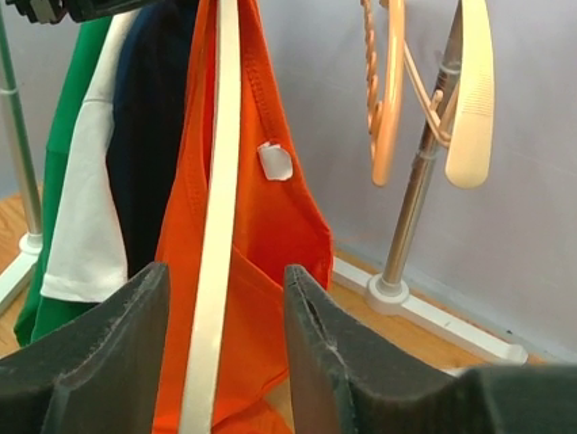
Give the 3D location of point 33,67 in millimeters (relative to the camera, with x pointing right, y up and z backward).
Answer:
(-423, 248, -836)

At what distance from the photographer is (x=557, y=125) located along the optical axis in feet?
2.032

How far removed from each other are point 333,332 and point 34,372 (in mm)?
50

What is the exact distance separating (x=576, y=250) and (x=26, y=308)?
0.640 metres

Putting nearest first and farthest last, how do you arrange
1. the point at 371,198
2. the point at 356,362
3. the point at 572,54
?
the point at 356,362 → the point at 572,54 → the point at 371,198

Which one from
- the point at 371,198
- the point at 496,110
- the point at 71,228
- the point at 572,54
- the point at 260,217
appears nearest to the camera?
the point at 260,217

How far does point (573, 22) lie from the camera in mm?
568

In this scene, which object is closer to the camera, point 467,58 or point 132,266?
point 467,58

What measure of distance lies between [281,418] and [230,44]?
41.9cm

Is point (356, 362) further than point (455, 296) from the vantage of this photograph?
No

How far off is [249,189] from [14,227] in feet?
2.076

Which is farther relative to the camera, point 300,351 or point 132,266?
point 132,266

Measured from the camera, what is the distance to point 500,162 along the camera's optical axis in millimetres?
675

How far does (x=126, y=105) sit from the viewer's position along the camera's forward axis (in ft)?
1.125

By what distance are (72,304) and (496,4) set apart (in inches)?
21.49

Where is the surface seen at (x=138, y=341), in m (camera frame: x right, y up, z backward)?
(-0.030, -0.025, -0.104)

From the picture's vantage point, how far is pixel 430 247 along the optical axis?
2.585ft

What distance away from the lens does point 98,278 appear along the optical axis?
345 mm

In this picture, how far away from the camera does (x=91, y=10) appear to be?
196 mm

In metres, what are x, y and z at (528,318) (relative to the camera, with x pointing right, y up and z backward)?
(0.324, -0.136, -0.739)

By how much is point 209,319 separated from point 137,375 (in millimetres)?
24

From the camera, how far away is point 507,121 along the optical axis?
0.650 meters

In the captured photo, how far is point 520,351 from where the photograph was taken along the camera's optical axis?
68.5 cm
